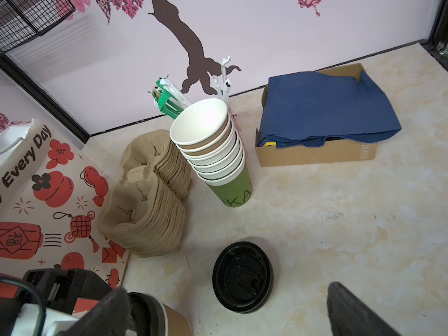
Which horizontal direction does the round black lid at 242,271 take toward the cardboard box at 341,150 in this image, right or left?
[A] left [B] right
[B]

The tan paper cup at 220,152: which way does the cardboard box at 341,150 have to move to get there, right or left?
[A] left [B] right
[A]

Is the round black lid narrow enough to fit between fingers that open to 20cm?
[A] No [B] Yes
[B]

With the tan paper cup as the reference, is the round black lid down or up on screen?
[A] down [B] up
[A]

Down or up in the picture: which way must the round black lid go to end up at the cardboard box at 341,150?
[A] up [B] down
[A]

